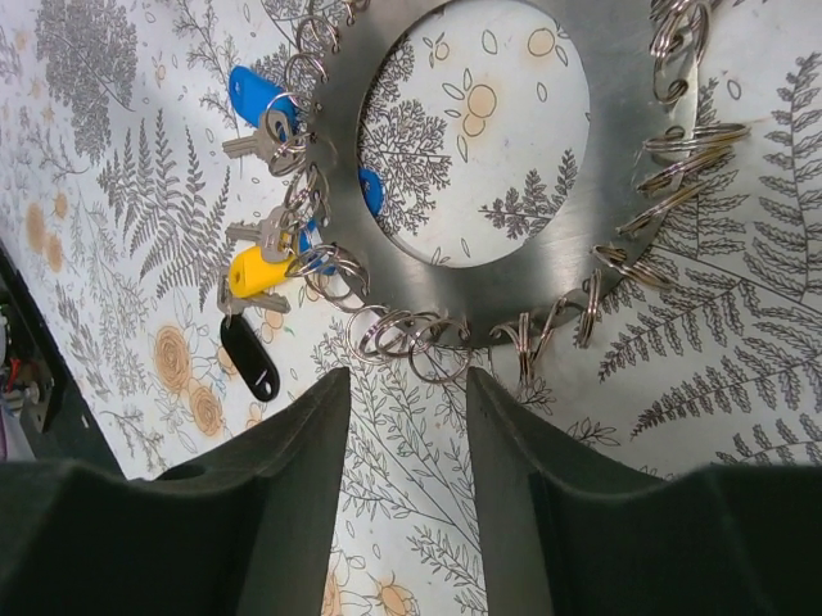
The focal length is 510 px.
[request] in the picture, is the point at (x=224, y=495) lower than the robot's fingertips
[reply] Yes.
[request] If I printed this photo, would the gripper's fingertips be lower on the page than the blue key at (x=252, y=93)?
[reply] Yes.
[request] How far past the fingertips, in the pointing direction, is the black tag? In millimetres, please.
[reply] 63mm.
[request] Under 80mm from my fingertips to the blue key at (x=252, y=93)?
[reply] No.
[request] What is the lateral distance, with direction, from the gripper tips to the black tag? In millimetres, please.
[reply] Left by 80mm.
